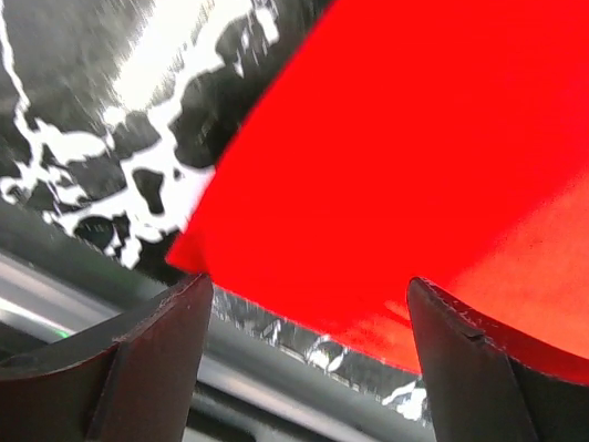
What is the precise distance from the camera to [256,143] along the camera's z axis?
0.433 ft

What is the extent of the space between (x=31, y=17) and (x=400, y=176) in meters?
0.112

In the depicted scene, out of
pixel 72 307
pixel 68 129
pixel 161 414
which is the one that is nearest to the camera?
pixel 161 414

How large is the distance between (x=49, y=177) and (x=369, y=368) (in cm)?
13.8

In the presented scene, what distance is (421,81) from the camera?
12.2cm

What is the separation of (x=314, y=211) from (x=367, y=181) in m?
0.019

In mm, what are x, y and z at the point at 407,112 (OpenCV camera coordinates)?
(33, -32, 126)

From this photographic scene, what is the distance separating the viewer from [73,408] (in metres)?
0.068

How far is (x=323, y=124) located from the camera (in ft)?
0.422

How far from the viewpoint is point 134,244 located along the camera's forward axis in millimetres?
150

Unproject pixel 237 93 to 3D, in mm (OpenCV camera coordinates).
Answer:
(-16, -37, 126)

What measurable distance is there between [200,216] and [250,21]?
0.061 meters

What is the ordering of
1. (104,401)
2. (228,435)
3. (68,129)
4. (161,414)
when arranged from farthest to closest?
(228,435), (68,129), (161,414), (104,401)

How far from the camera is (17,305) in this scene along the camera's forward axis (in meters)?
0.164

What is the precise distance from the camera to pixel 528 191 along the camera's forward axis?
0.138 m

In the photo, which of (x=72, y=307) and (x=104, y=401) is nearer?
(x=104, y=401)

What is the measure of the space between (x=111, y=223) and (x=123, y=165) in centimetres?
2.2

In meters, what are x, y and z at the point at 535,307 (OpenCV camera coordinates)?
(0.093, 0.033, 0.161)

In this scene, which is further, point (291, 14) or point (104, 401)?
point (291, 14)

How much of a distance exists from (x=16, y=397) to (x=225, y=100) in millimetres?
93

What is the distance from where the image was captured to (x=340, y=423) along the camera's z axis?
19.9 centimetres

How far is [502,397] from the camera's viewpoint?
0.078 meters

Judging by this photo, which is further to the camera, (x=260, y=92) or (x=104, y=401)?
(x=260, y=92)
